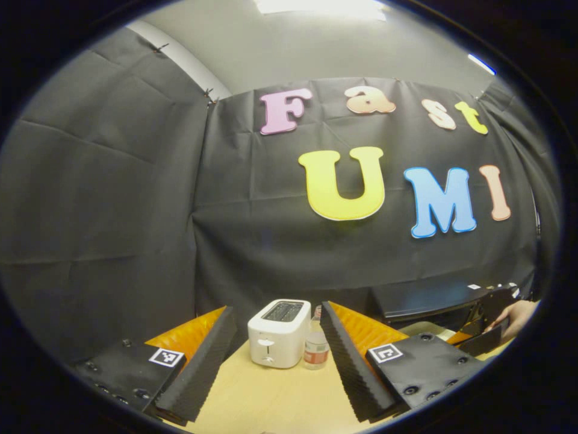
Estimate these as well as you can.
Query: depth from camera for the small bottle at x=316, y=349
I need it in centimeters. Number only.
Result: 34.9
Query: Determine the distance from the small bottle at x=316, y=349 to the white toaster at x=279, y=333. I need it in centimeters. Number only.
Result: 10.8
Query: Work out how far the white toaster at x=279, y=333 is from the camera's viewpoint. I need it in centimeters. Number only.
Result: 36.3
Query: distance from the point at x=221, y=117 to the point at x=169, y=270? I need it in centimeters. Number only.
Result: 102.7
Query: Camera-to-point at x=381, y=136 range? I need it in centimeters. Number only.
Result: 75.1
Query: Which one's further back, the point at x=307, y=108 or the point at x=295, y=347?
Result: point at x=307, y=108
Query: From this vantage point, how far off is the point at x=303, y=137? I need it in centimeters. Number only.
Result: 84.7
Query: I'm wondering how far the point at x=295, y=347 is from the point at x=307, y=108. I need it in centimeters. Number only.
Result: 116.2
